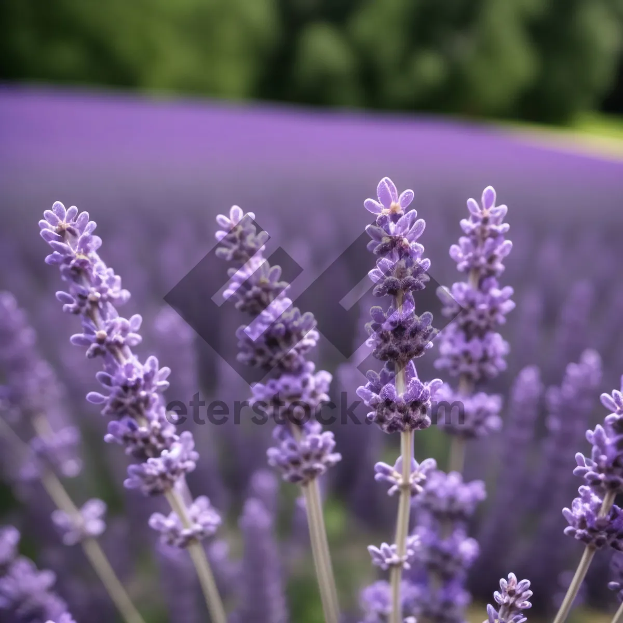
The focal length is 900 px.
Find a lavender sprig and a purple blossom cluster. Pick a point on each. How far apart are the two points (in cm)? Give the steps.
Lavender sprig: at (287, 377), depth: about 20.1 cm
Purple blossom cluster: at (121, 366), depth: about 19.7 cm
Difference across the image: about 3.6 cm
Depth difference = 20.1 - 19.7 = 0.4 cm
Straight-line distance = sqrt(difference across the image^2 + depth difference^2) = sqrt(3.6^2 + 0.4^2) = 3.6 cm
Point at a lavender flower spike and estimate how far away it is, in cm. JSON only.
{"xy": [474, 321], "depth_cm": 22.4}
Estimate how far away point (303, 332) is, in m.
0.201
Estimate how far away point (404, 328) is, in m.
0.181
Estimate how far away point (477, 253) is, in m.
0.212
